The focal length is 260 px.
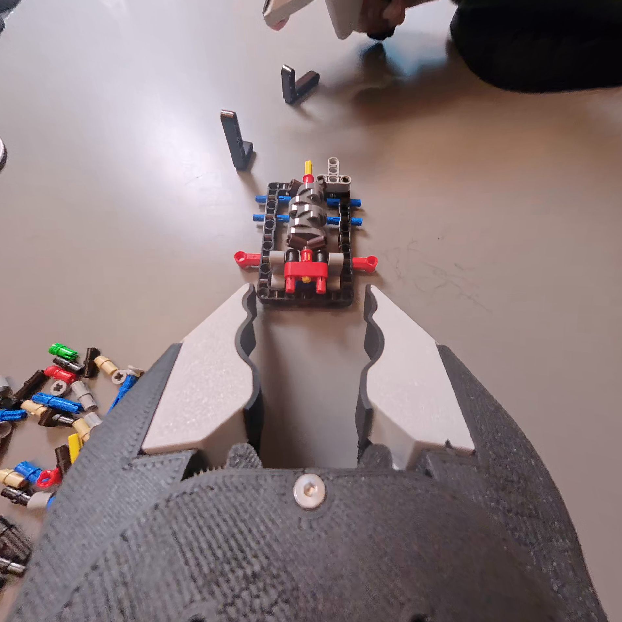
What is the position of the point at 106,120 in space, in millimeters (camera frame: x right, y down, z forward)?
(-159, -148, 205)

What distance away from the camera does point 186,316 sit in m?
0.156

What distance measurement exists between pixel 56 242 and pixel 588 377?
335 mm

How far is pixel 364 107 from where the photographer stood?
0.722ft

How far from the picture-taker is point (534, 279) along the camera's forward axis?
0.564 ft

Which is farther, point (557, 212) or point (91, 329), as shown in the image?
point (557, 212)

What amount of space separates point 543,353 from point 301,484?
17.5cm

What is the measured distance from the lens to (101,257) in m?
0.167

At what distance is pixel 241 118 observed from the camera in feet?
0.693

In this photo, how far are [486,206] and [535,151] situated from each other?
0.247ft

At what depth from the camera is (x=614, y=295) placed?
0.170 meters

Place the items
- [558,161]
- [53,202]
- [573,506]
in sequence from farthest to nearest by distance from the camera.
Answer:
[558,161] > [53,202] > [573,506]

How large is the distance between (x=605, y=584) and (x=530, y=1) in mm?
400

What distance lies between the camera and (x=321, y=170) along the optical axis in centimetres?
19.7

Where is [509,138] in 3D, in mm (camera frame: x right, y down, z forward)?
(161, -139, 213)

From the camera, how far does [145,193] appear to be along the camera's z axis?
18.5 cm

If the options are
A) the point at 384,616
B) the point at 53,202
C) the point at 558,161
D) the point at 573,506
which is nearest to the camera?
the point at 384,616

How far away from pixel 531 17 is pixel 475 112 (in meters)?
0.102

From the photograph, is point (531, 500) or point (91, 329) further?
point (91, 329)

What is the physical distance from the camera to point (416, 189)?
0.194 meters

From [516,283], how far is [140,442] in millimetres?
210

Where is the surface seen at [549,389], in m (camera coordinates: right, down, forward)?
(0.135, 0.045, 0.149)

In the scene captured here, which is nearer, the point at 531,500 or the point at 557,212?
the point at 531,500
